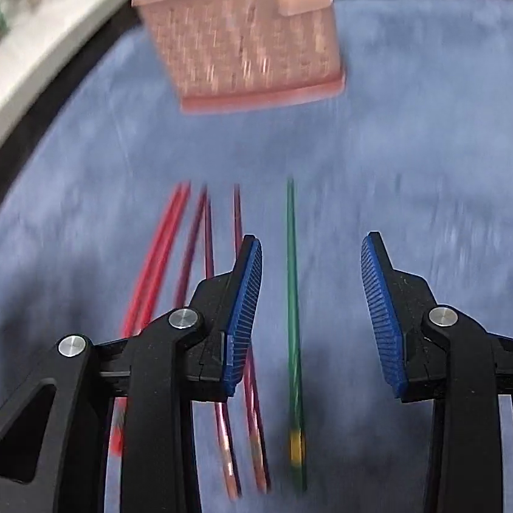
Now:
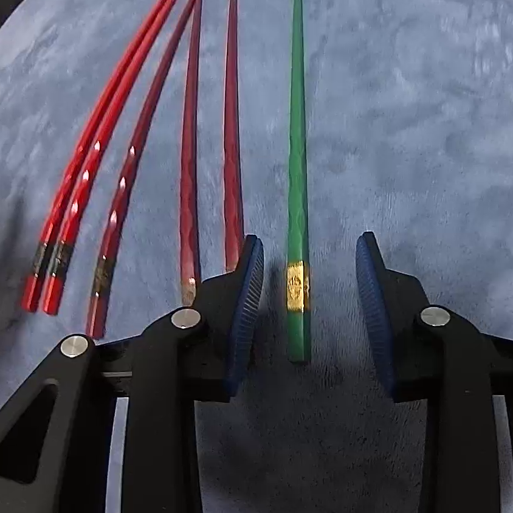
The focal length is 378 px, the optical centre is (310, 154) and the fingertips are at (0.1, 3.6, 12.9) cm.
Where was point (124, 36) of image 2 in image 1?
[146, 228]
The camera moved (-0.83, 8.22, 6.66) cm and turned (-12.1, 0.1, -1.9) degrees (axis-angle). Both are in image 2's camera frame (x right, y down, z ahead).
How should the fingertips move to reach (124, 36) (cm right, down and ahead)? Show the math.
Match in image 1: (146, 228)
Lens distortion: too large to triangulate
Depth by eye: about 24.5 cm
Right of the camera: about -13.7 cm
Down from the camera: about -8.7 cm
Offset = (right, down, depth) - fingertips = (-13.7, -8.7, 24.5) - (0.1, 3.6, 12.9) = (-13.8, -12.3, 11.6) cm
Would the fingertips close on that exact spot? no
